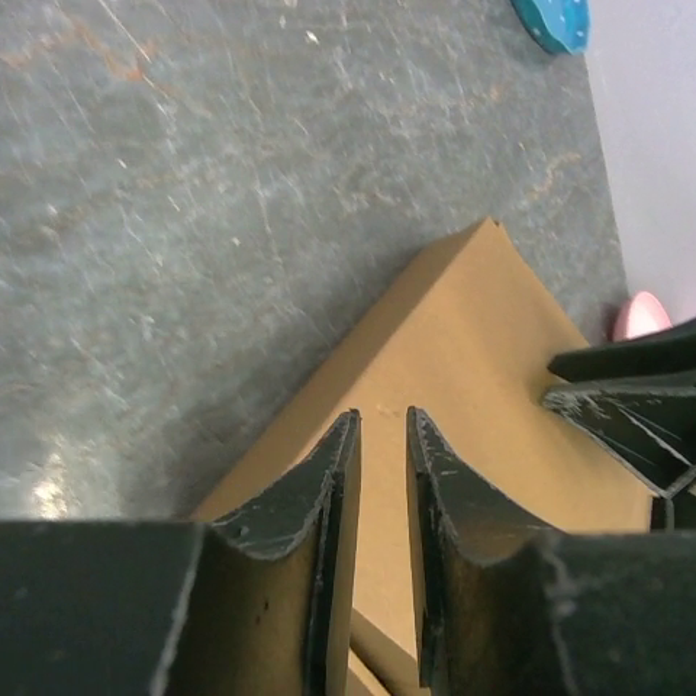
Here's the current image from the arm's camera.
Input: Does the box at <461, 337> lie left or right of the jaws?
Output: Right
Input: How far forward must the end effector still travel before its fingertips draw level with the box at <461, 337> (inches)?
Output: 4.7 in
